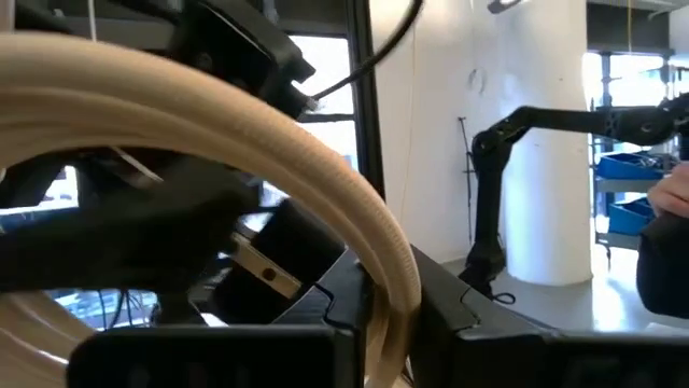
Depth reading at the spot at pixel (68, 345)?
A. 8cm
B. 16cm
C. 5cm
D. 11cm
D.
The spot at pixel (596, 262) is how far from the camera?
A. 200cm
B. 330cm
B.
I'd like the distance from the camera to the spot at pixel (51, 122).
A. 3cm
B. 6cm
B.
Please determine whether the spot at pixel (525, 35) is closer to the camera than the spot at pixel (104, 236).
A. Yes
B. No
B.
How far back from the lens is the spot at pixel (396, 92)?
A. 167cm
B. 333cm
B.
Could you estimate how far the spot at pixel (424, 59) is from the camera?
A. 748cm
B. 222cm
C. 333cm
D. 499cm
C.
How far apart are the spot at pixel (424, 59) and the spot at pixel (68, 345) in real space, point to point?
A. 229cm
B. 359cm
B.
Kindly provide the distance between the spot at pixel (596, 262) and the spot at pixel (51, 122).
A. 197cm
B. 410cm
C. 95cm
B.
